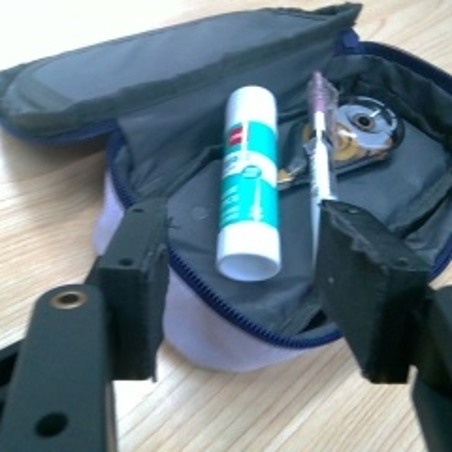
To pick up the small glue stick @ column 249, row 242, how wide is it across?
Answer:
2.3 cm
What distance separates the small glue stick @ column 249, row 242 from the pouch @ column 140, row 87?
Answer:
8.4 cm
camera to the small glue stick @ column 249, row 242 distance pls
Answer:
15.7 cm
